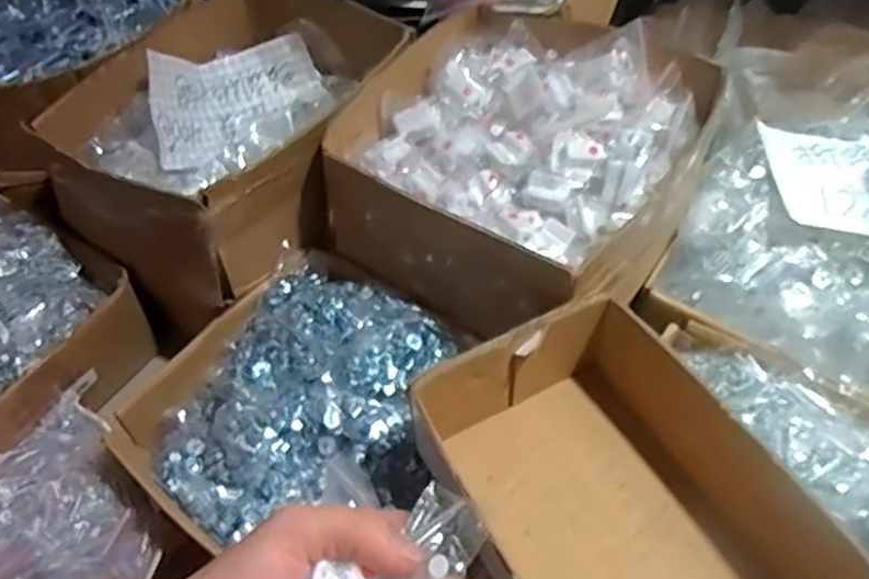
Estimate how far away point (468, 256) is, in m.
0.610
